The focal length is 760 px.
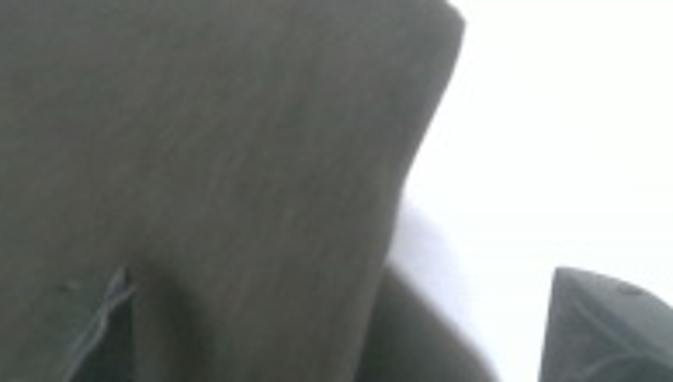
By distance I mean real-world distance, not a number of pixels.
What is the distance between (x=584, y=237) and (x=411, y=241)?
4.9 cm

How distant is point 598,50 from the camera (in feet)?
0.830

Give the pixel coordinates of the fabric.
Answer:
(57, 112)

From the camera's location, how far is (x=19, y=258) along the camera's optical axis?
211 millimetres

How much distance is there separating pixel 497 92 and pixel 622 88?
0.038m

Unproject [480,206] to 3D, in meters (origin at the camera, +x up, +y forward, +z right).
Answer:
(-0.005, 0.228, 0.042)

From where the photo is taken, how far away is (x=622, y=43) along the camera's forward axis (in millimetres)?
254

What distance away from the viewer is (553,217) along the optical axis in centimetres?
22.6

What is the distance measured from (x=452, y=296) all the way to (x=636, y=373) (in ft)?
0.429

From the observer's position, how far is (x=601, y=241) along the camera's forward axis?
22.3 cm

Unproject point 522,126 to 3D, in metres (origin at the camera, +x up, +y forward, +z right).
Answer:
(0.019, 0.241, 0.056)

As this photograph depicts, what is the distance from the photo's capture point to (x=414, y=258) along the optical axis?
219 mm

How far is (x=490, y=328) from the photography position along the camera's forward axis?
211 mm

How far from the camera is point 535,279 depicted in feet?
0.713
